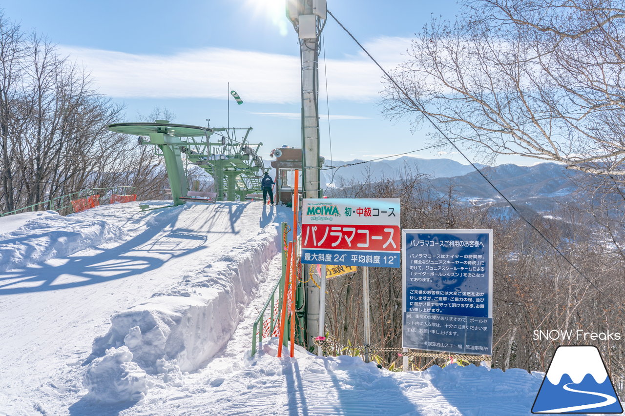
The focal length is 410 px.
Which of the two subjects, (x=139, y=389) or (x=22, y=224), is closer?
(x=139, y=389)

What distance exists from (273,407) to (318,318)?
303cm

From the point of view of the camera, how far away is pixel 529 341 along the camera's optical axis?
20719mm

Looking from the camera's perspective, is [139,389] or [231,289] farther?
[231,289]

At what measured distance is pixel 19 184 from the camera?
100.0 ft

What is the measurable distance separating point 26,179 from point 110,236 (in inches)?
835

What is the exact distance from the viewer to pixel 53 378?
4.96 m

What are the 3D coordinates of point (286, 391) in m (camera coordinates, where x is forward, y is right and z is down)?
(4.60, -0.29, 2.07)

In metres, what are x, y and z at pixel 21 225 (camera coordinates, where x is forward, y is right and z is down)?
(13.19, -9.39, 0.55)

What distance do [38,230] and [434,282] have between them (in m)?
12.2

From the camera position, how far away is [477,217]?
23.4 meters

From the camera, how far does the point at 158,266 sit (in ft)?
36.3

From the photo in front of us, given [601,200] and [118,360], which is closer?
[118,360]

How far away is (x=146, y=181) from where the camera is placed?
50188mm

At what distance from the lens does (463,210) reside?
24047 millimetres

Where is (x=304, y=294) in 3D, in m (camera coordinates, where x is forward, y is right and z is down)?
(7.35, -0.14, 1.56)

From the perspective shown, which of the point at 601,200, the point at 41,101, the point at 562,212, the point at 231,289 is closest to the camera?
the point at 231,289

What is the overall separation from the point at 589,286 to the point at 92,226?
23.4 metres

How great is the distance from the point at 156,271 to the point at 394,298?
469 inches

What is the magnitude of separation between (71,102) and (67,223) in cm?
2246

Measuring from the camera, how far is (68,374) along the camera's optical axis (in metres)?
5.02

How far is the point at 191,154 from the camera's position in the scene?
25.4 metres

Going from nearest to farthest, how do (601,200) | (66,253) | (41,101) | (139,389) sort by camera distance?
(139,389) < (601,200) < (66,253) < (41,101)
